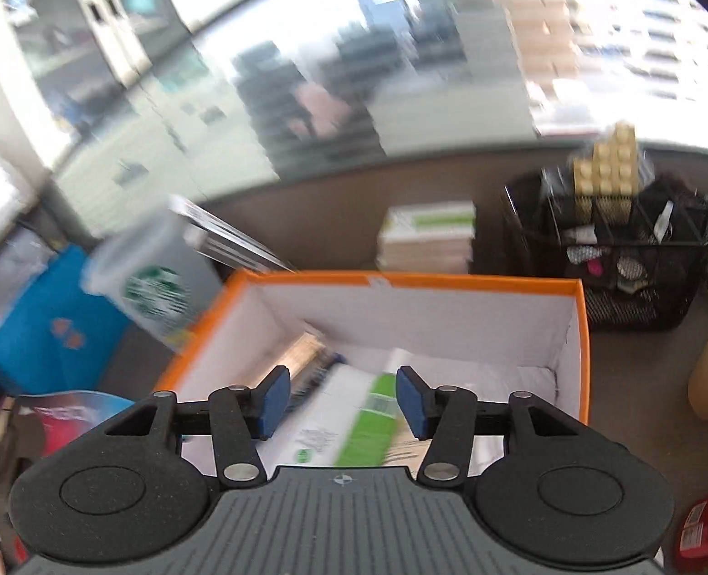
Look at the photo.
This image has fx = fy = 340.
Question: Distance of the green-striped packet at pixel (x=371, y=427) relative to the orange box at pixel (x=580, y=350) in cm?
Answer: 15.5

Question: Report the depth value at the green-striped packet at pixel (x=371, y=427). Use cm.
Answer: 23.7

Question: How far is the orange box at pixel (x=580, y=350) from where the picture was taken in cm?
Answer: 15.1

